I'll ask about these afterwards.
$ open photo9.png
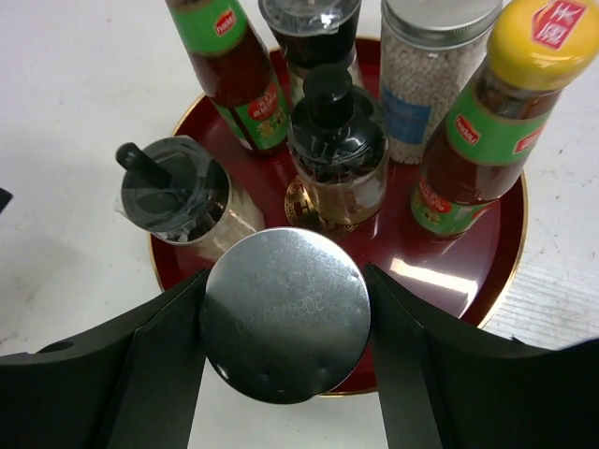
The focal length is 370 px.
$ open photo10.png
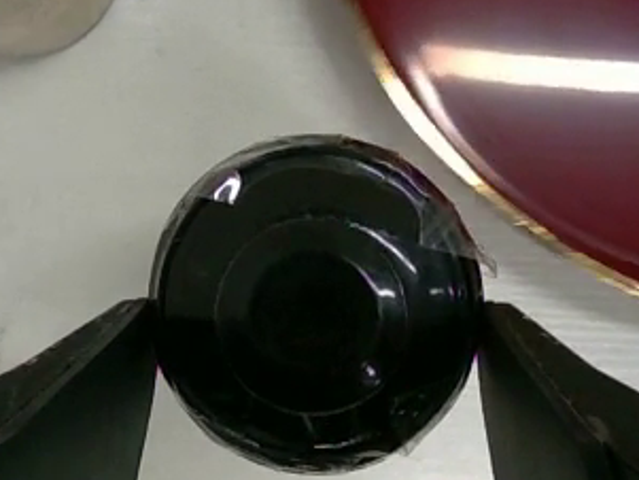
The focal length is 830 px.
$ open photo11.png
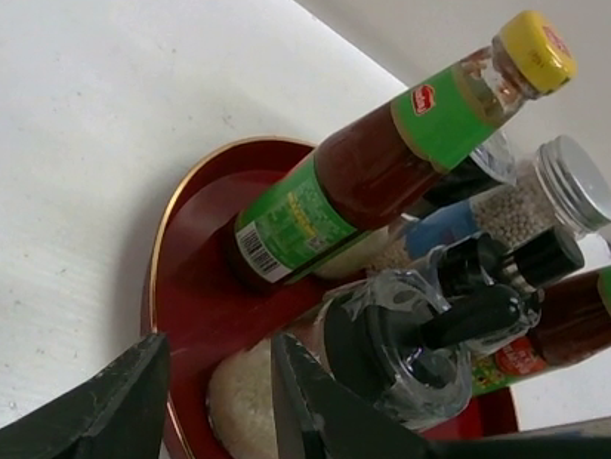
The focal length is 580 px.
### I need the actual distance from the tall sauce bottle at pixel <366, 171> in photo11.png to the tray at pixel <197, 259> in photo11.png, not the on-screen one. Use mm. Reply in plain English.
My estimate is 108 mm.

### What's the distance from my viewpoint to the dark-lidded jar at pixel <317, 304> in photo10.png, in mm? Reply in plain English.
Maybe 136 mm.

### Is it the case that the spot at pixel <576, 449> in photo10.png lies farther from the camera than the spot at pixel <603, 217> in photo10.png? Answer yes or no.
no

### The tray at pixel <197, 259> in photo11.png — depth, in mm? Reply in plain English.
About 318 mm.

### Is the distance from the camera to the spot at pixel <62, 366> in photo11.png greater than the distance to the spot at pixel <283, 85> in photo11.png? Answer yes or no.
no

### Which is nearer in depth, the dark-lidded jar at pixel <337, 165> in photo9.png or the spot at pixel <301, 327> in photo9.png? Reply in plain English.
the spot at pixel <301, 327> in photo9.png

